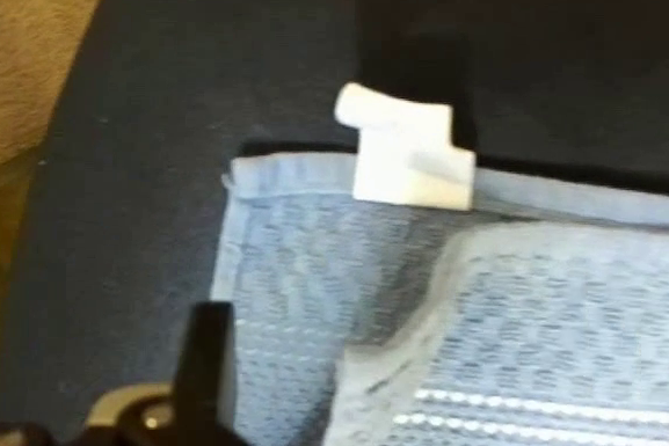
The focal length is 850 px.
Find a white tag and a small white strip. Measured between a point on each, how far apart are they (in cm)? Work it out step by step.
White tag: pixel (413, 170), depth ≈ 24.5 cm
Small white strip: pixel (603, 414), depth ≈ 23.9 cm
Offset in the image plane ≈ 8.7 cm
Depth offset = 24.5 - 23.9 = 0.6 cm
Distance = sqrt(offset in the image plane^2 + depth offset^2) = sqrt(8.7^2 + 0.6^2) = 8.7 cm
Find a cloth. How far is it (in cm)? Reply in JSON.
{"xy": [464, 342], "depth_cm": 24.4}
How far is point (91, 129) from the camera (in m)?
0.280
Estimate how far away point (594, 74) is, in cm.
24.8
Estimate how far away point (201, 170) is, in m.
0.277
